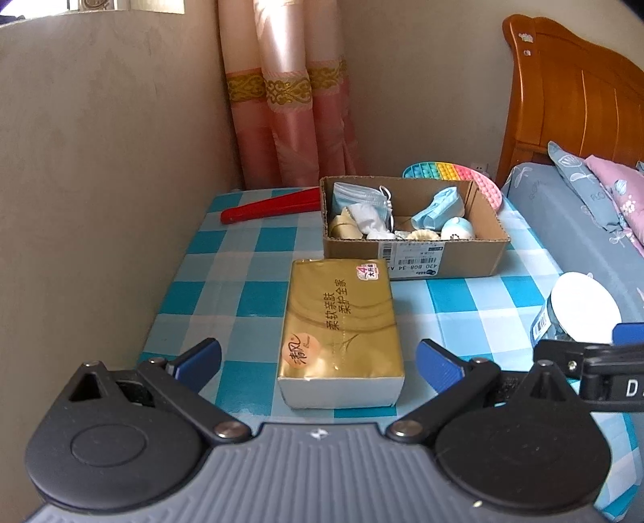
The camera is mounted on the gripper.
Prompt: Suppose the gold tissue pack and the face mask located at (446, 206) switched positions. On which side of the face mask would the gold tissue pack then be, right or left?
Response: Right.

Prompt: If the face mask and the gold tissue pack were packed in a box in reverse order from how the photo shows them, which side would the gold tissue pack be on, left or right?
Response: Right.

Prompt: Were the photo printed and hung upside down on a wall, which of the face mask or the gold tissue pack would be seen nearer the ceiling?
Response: The gold tissue pack.

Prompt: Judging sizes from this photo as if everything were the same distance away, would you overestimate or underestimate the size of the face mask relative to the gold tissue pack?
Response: Underestimate.

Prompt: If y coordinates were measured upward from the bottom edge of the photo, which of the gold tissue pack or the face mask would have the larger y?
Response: The face mask.

